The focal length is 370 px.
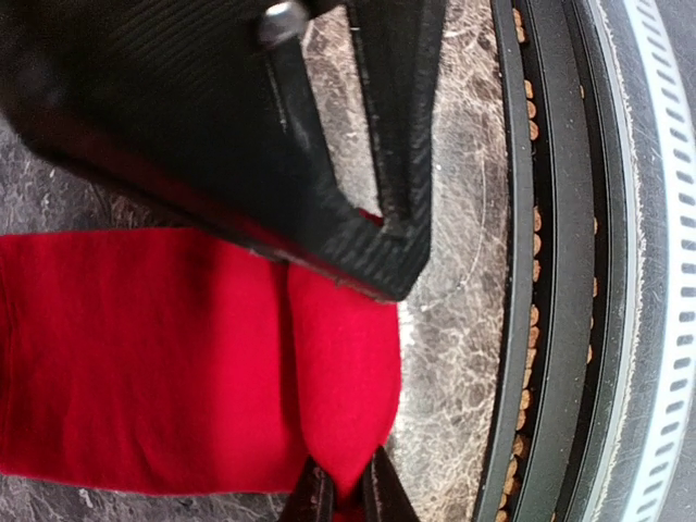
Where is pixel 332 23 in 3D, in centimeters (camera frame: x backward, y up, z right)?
(-10.7, 8.0, -0.2)

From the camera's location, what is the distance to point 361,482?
7.4cm

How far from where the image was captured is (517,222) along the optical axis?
0.112 metres

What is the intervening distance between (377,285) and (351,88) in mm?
69

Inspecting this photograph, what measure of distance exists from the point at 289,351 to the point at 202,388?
0.086 feet

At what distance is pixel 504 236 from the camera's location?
111 millimetres

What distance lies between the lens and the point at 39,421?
8.4cm

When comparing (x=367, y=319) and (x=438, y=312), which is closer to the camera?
(x=367, y=319)

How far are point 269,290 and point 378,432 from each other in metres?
0.044

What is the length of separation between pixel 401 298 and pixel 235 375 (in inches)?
1.93

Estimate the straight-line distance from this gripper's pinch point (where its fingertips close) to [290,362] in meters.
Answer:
0.030

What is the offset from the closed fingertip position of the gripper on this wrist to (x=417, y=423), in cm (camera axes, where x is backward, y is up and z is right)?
(-1.5, 0.3, 2.2)

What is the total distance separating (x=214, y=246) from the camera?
9.4 cm

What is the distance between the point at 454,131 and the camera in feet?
0.362

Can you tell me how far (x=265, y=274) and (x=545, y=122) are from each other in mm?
112

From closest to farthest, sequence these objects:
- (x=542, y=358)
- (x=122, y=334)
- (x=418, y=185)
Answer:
(x=418, y=185), (x=122, y=334), (x=542, y=358)

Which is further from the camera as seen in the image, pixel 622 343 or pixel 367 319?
pixel 622 343

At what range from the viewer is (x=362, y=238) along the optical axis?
0.063 metres

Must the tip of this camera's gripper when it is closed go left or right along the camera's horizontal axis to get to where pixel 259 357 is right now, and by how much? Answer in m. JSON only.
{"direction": "left", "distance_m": 0.023}

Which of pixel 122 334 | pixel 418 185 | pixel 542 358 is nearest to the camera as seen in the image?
pixel 418 185

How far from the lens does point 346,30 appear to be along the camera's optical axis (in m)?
0.107

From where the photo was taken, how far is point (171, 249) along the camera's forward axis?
0.093 metres

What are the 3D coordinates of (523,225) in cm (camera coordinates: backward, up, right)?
(-11.2, 1.2, 6.0)

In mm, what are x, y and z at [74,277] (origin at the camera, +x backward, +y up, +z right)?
(-90, -4, -77)

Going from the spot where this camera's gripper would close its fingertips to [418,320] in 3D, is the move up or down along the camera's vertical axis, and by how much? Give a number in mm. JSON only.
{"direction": "up", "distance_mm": 35}

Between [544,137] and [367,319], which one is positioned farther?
[544,137]

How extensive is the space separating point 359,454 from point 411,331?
0.041 metres
